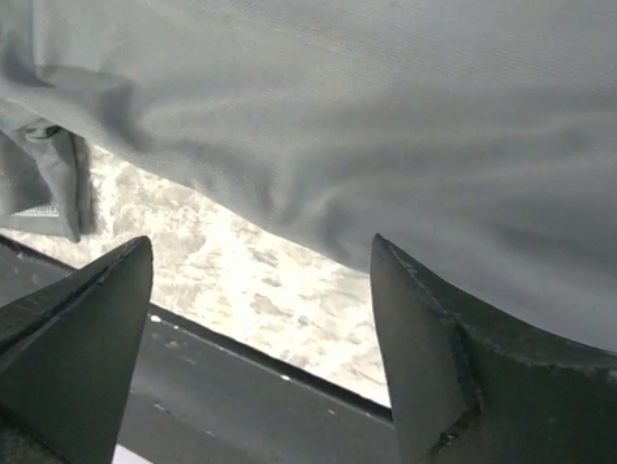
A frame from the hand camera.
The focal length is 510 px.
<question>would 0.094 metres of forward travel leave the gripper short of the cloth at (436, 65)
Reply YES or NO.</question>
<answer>NO</answer>
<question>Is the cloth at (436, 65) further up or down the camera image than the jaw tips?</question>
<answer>up</answer>
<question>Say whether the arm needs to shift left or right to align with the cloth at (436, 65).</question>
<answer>right</answer>
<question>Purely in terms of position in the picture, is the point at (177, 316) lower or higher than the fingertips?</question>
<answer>lower</answer>
